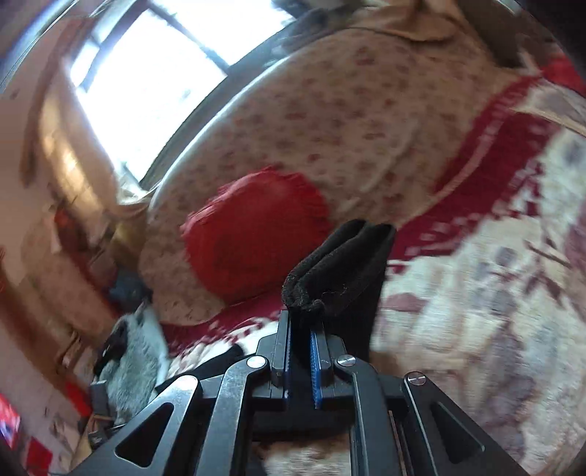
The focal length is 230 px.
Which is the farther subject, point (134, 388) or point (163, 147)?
point (163, 147)

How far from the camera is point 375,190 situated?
1.567 ft

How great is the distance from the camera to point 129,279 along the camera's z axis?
1.05 m

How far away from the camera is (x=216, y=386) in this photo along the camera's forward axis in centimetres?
6.8

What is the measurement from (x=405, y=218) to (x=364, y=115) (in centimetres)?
29.3

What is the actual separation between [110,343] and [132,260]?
0.87 m

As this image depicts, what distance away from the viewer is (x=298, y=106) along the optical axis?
514 mm

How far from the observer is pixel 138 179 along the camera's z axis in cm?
119.3

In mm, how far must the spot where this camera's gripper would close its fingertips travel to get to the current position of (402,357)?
135

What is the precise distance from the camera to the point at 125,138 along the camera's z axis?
1056 mm

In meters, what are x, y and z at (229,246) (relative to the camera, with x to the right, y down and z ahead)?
(-0.158, -0.029, 0.534)

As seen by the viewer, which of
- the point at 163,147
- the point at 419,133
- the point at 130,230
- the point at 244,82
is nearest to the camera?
the point at 419,133

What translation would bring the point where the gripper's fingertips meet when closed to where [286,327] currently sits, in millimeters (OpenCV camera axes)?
(-5, -4, -25)

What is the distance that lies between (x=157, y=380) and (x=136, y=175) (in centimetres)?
132.4

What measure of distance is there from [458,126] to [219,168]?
68.5cm

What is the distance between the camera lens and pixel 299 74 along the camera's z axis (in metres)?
0.48

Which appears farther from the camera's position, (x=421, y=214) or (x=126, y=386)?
(x=126, y=386)

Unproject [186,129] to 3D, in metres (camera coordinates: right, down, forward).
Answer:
(-0.566, -0.680, 0.942)

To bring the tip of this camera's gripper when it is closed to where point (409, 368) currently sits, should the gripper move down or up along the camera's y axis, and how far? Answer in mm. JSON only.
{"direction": "down", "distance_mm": 67}

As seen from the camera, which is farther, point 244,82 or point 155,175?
point 155,175

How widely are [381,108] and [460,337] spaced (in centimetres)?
55.7

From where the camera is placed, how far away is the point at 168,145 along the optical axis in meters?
1.00

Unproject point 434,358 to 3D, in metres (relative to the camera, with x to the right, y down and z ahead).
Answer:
(0.129, 0.092, 0.165)

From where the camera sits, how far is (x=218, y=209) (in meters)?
0.53

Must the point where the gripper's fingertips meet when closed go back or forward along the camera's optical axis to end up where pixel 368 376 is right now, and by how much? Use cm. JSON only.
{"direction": "back", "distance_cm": 6.2}

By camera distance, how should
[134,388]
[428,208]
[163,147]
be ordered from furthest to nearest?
[163,147]
[134,388]
[428,208]

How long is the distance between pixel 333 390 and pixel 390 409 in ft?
0.07
